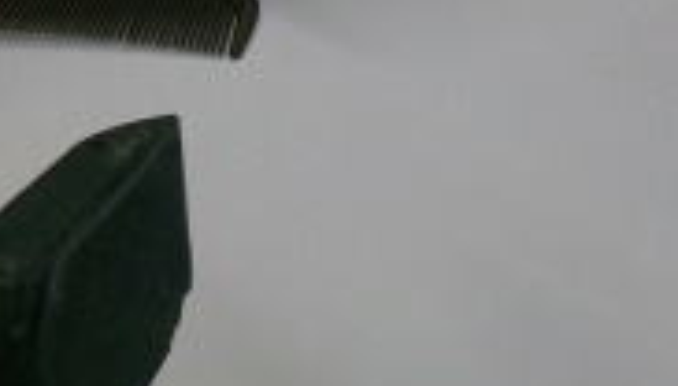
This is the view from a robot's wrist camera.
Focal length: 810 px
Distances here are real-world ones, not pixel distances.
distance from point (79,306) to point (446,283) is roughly 15 cm
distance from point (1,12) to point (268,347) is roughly 16 cm
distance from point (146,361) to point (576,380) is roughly 13 cm
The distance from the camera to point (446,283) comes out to 21 cm.
